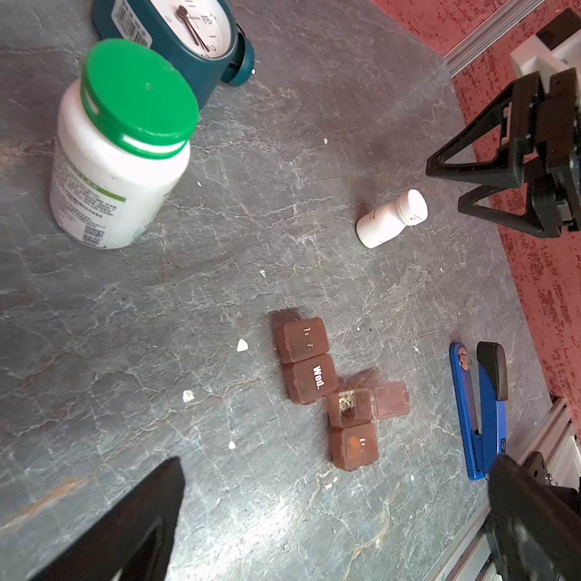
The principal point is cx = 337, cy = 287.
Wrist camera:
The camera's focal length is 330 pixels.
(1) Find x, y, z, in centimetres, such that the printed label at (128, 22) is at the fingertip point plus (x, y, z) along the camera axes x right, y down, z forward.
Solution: (-13.1, -20.8, 11.3)
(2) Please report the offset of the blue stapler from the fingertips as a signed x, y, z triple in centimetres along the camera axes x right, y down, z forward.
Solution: (17.4, 12.0, 29.2)
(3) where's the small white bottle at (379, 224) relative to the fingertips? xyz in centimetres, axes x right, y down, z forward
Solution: (4.7, -11.3, 25.0)
